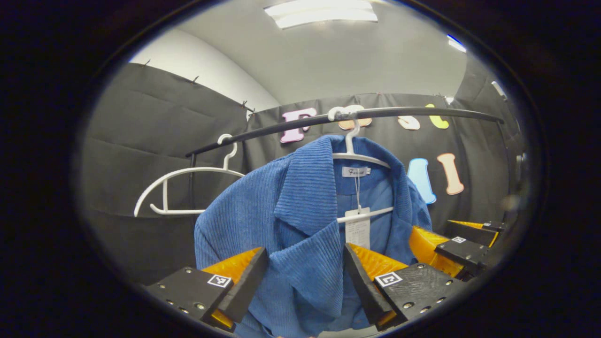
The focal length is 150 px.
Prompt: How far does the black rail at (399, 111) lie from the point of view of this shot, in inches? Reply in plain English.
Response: Relative to the camera, the black rail at (399, 111) sits at a depth of 7.8 inches.

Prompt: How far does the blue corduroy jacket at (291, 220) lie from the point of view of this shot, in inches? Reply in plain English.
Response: Relative to the camera, the blue corduroy jacket at (291, 220) sits at a depth of 5.6 inches.

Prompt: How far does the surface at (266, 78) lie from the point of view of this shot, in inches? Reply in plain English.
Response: Relative to the camera, the surface at (266, 78) sits at a depth of 81.0 inches.

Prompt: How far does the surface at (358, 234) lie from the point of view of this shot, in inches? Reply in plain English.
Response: Relative to the camera, the surface at (358, 234) sits at a depth of 8.1 inches.

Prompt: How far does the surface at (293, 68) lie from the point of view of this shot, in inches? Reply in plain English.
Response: Relative to the camera, the surface at (293, 68) sits at a depth of 71.7 inches.

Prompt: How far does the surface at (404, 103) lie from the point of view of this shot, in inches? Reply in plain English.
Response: Relative to the camera, the surface at (404, 103) sits at a depth of 33.6 inches.

